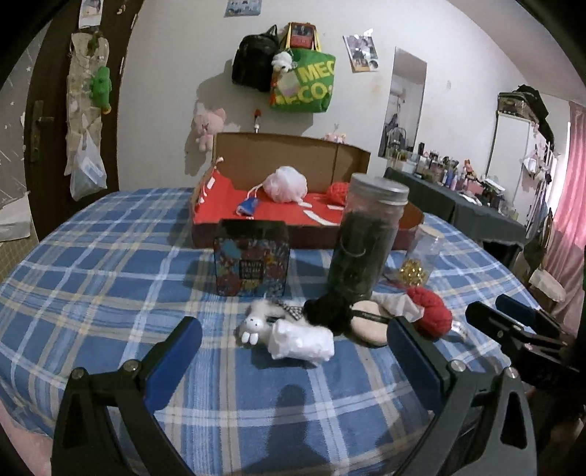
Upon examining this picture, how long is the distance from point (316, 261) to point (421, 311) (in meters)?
0.14

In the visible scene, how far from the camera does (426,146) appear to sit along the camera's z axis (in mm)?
1317

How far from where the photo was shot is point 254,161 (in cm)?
46.9

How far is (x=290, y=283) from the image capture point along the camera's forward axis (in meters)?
0.25

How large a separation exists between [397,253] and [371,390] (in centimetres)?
24.8

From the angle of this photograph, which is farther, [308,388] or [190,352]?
[308,388]

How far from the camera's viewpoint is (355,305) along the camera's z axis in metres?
0.21

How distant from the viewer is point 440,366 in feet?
0.21

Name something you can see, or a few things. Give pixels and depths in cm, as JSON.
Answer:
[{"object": "tall jar", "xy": [366, 238], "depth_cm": 19.3}, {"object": "printed tin", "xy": [253, 256], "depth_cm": 19.6}, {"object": "black pom", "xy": [328, 311], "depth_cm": 18.4}, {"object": "small bunny toy", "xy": [253, 324], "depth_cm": 16.7}, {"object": "white plush", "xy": [300, 342], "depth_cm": 14.7}]

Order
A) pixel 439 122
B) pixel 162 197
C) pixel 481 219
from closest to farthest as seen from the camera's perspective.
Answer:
1. pixel 162 197
2. pixel 481 219
3. pixel 439 122

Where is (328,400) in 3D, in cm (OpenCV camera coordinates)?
(2.5, 10.4, 13.3)

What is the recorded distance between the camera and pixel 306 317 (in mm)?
190

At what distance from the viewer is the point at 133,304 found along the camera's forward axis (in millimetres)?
176

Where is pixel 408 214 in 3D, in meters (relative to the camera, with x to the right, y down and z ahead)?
(0.205, -0.070, 0.358)

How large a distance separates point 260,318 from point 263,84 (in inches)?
47.29

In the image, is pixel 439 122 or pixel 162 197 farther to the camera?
pixel 439 122

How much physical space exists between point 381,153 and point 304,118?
56.9 cm

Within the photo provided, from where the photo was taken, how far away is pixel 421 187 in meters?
1.05
